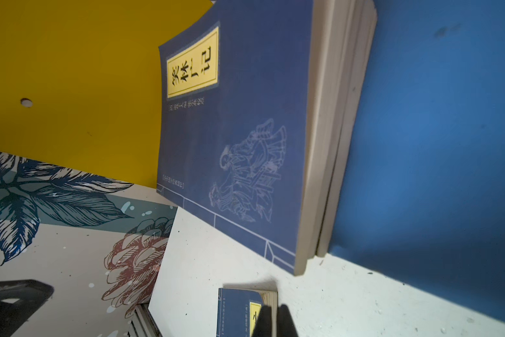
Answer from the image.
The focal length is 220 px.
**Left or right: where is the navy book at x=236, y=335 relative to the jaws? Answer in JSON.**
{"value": "left"}

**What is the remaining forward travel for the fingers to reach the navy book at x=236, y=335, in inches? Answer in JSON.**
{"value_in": 5.4}

